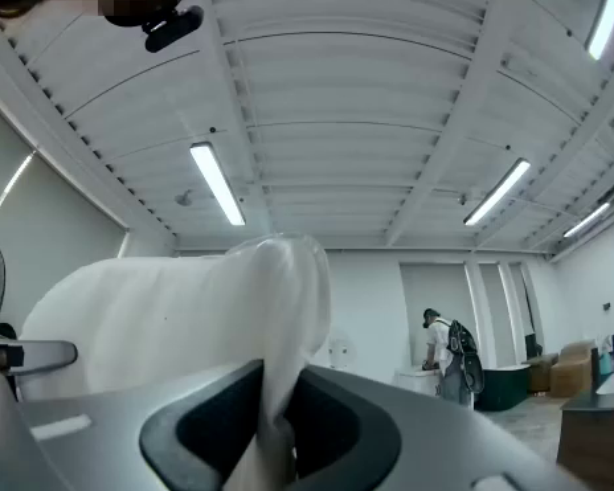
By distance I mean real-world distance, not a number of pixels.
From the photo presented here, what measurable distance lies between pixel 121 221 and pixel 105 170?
0.758 metres

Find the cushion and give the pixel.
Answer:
(180, 315)

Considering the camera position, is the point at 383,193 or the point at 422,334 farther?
the point at 422,334

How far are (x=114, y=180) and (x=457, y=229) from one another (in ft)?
17.155

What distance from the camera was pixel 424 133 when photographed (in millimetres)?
1694

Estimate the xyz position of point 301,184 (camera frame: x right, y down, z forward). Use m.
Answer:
(-0.059, -0.698, 2.263)

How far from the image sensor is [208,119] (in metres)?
1.515

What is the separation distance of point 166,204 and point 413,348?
4292mm

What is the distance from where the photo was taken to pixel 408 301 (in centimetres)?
305.8

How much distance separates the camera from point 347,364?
241.9 cm

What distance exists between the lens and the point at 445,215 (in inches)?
110.06

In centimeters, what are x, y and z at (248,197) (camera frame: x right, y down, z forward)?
(-74.7, -62.9, 248.8)

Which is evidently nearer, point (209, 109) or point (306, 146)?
point (209, 109)

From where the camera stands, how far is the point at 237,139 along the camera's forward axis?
158.8cm

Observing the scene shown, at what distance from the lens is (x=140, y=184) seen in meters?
2.061

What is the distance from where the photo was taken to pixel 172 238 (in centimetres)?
319.4

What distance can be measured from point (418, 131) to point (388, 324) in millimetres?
2531
